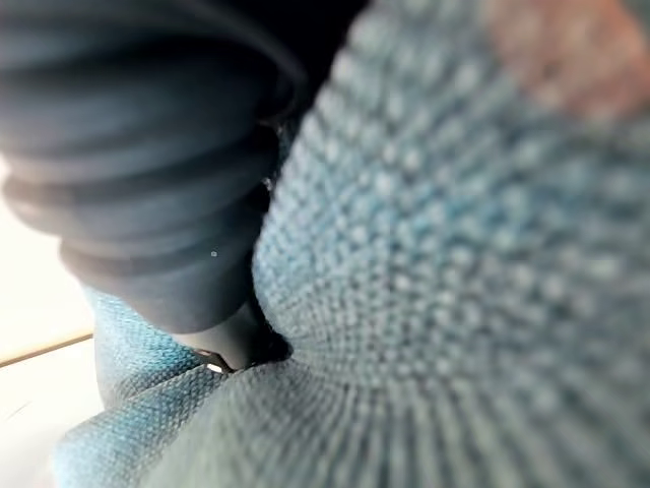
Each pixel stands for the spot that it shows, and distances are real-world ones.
how far is it the point at column 76, row 243 to the point at column 134, row 270
Use a full sentence.
Answer:
From the point at column 76, row 243 to the point at column 134, row 270 it is 0.5 in.
Estimate how far from the lens the point at column 76, row 243 is. Use a full sentence.
Answer:
From where the picture was taken, the point at column 76, row 243 is about 2.6 in away.
what is distance of the point at column 148, row 412 to the camera
Use a full sentence.
Answer:
The distance between the camera and the point at column 148, row 412 comes out to 3.6 in.
